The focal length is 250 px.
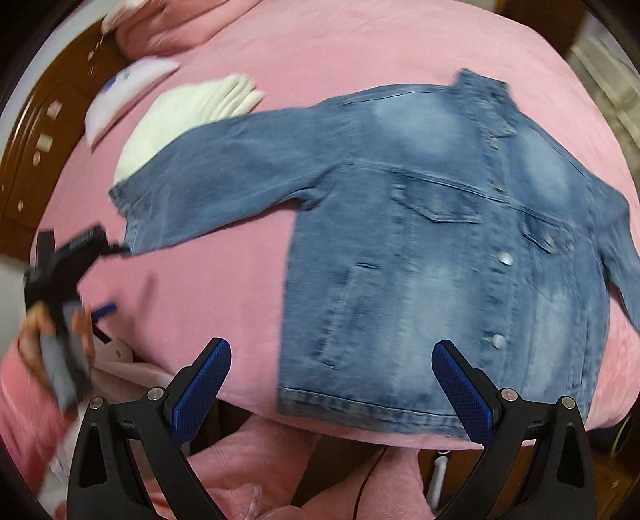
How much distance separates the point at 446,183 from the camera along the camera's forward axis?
280 millimetres

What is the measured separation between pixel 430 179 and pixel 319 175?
146 mm

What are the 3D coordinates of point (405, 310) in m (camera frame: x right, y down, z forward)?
(0.090, 0.045, 0.264)

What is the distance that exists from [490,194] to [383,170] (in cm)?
15.3

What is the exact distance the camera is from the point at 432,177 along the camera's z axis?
284 mm

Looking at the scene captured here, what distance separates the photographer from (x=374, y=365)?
256mm

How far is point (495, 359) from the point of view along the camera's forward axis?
0.234 meters

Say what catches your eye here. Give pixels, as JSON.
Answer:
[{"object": "folded white cloth", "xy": [192, 116]}, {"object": "denim jacket", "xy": [439, 240]}]

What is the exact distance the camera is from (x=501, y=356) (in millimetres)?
233

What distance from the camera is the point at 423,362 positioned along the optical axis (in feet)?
0.821

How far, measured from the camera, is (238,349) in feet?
1.021

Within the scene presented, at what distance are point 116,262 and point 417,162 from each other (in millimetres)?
568

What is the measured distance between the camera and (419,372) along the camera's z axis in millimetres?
248

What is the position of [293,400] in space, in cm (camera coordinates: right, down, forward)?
(-3.7, 15.9, 27.1)
